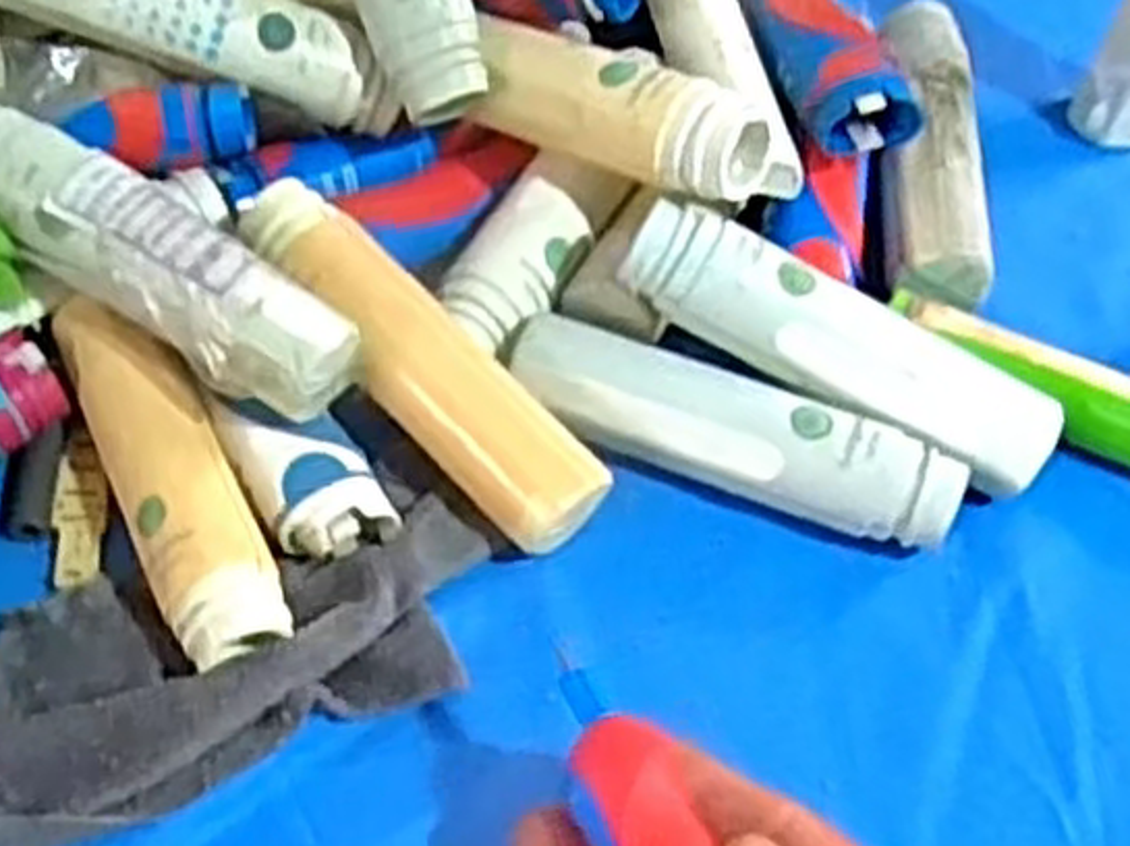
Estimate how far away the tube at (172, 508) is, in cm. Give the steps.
Edge pixels: (86, 298), (239, 656)
Real size ≈ 11.7 cm
Size in the image = √((239 - 86)² + (656 - 298)²) = 389 px
Focal length ≈ 1490 px
Distance = focal length × real size / size in the image = 1490 × 11.7 / 389 = 44.8 cm
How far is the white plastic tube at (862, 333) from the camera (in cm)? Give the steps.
Edge pixels: (623, 217), (1055, 450)
Real size ≈ 15.0 cm
Size in the image = √((1055 - 623)² + (450 - 217)²) = 491 px
Distance = focal length × real size / size in the image = 1490 × 15.0 / 491 = 45.5 cm
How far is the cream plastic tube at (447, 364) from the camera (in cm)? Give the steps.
Edge pixels: (252, 199), (582, 527)
Real size ≈ 14.2 cm
Size in the image = √((582 - 252)² + (527 - 199)²) = 465 px
Distance = focal length × real size / size in the image = 1490 × 14.2 / 465 = 45.5 cm
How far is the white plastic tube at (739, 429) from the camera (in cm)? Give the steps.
Edge pixels: (510, 353), (957, 513)
Real size ≈ 14.7 cm
Size in the image = √((957 - 510)² + (513 - 353)²) = 475 px
Distance = focal length × real size / size in the image = 1490 × 14.7 / 475 = 46.1 cm
